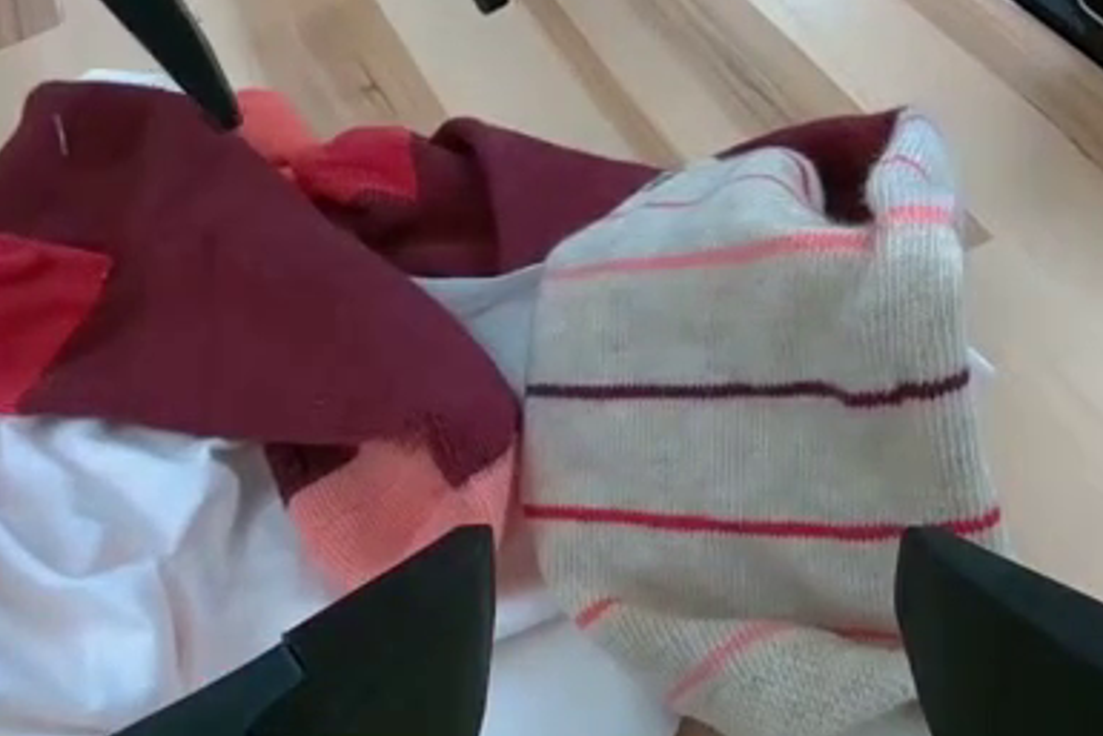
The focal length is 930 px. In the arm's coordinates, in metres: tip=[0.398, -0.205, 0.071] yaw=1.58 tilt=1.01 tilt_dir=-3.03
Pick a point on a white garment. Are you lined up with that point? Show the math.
White garment: pixel (10, 588)
Going straight down, the gripper lands at: (725, 675)
Gap right in the image ≈ -0.099 m
Gap up in the image ≈ 0.008 m
Image right, in the arm's axes = (cos(yaw), sin(yaw)) = (cos(1.58), sin(1.58)) = (-0.009, 1.000)
Image up, in the arm's axes = (-sin(yaw), cos(yaw)) = (-1.000, -0.009)
Move = gap right * image right + gap up * image up = -0.099 * (-0.009, 1.000) + 0.008 * (-1.000, -0.009) = (-0.007, -0.099) m
Goal = tip + move = (0.398, -0.205) + (-0.007, -0.099) = (0.391, -0.304) m
Distance to move = sqrt((-0.007)^2 + (-0.099)^2) = 0.099 m
Lined up (within 0.02 m)? 0.099 >= 0.02, so no
